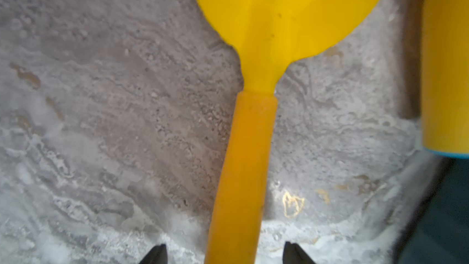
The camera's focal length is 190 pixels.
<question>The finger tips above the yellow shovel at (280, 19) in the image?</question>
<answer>no</answer>
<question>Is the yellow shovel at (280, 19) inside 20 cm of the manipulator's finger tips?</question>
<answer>yes</answer>
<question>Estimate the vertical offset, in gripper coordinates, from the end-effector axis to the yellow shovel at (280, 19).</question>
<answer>up 9.7 cm</answer>
